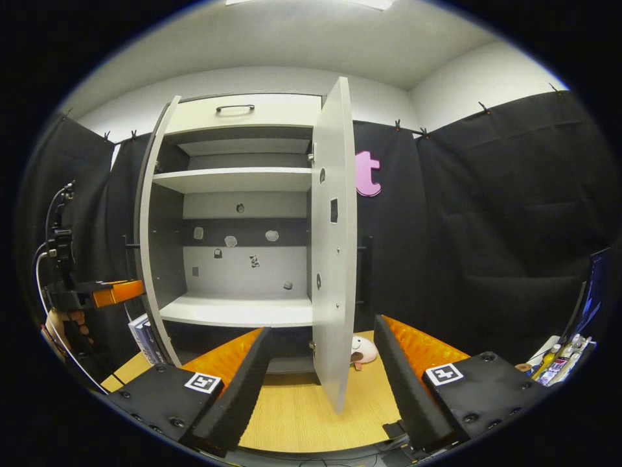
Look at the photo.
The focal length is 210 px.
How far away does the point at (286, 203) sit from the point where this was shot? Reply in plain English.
514 mm.

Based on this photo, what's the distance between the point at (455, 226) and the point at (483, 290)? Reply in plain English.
Straight line: 266 mm.

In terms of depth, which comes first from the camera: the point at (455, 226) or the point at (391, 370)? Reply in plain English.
The point at (391, 370).

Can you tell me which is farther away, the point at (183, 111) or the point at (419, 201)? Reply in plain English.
That would be the point at (419, 201).

